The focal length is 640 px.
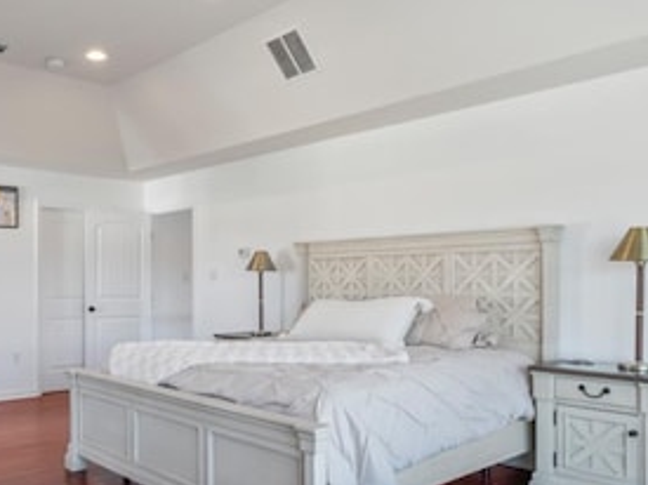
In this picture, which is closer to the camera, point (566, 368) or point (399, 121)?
point (566, 368)

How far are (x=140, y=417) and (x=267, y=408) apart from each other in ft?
3.03

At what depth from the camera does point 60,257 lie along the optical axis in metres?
6.55

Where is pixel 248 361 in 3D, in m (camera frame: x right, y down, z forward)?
(-0.42, 0.64, 3.36)

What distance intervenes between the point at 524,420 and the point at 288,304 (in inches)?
95.0

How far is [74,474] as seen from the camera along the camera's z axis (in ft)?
11.8

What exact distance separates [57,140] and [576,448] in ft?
15.6

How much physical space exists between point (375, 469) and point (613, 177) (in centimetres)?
233

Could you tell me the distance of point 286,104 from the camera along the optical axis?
15.7 feet

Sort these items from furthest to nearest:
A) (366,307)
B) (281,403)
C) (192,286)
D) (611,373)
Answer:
(192,286) → (366,307) → (611,373) → (281,403)

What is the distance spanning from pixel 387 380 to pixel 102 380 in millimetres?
1644

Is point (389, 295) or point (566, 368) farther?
point (389, 295)

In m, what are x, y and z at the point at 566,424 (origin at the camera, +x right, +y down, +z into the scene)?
(1.22, 0.97, 3.63)

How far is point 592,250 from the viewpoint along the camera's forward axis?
4091mm

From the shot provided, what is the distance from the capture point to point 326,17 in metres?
3.98

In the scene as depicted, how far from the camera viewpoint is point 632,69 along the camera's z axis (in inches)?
155

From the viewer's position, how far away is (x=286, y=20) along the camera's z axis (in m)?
4.09

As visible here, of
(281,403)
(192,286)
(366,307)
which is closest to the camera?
(281,403)

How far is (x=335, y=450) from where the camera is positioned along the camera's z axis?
2.55 meters

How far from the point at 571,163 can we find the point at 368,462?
2391 millimetres

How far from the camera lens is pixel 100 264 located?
683 centimetres

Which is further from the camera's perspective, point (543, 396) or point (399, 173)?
point (399, 173)

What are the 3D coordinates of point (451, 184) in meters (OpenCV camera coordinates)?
(0.82, -0.38, 4.68)
